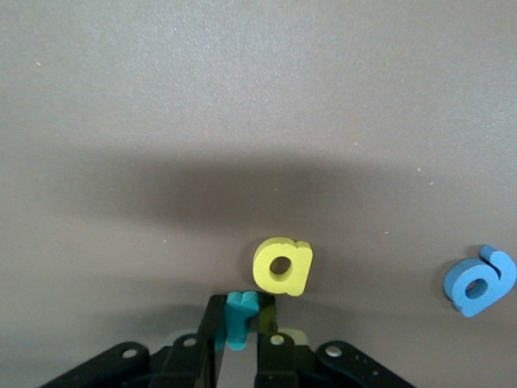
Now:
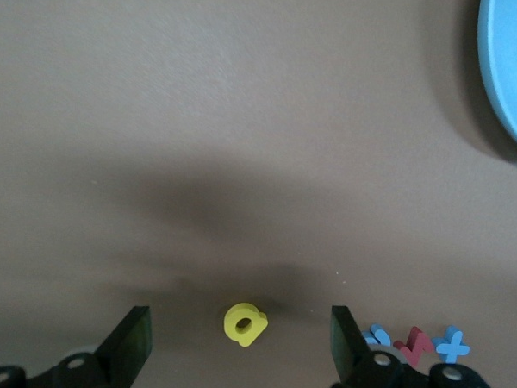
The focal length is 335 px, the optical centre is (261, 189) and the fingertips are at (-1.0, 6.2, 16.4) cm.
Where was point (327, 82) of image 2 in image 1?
out of view
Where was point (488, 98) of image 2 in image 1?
out of view
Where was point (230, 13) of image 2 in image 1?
out of view
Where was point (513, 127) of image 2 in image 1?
out of view
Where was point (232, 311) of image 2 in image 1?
[259, 252]
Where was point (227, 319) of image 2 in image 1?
[255, 264]
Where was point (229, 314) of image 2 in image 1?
[256, 257]
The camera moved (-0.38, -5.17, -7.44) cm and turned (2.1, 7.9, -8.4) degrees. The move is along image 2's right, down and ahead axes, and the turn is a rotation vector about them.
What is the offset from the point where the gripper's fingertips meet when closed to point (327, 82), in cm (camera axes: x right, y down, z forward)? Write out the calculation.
Match in image 1: out of view, so can't triangulate
Depth by eye ≈ 20.2 cm
Right of the camera = (x - centre x) × depth / focal length = (327 - 261) × 20.2 / 335 = 4.0 cm
Down from the camera = (y - centre y) × depth / focal length = (82 - 189) × 20.2 / 335 = -6.5 cm
From the fingertips = (right, down, depth) - fingertips = (4.0, -6.5, 20.2) - (-1.0, 6.2, 16.4) = (5.0, -12.7, 3.8) cm
Would closing now pinch that exact spot? no
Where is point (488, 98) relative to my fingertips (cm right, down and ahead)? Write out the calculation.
Match in image 1: out of view, so can't triangulate
Depth by eye ≈ 20.6 cm
Right of the camera = (x - centre x) × depth / focal length = (488 - 261) × 20.6 / 335 = 14.0 cm
Down from the camera = (y - centre y) × depth / focal length = (98 - 189) × 20.6 / 335 = -5.6 cm
From the fingertips = (right, down, depth) - fingertips = (14.0, -5.6, 20.6) - (-1.0, 6.2, 16.4) = (15.0, -11.8, 4.2) cm
Would closing now pinch that exact spot? no
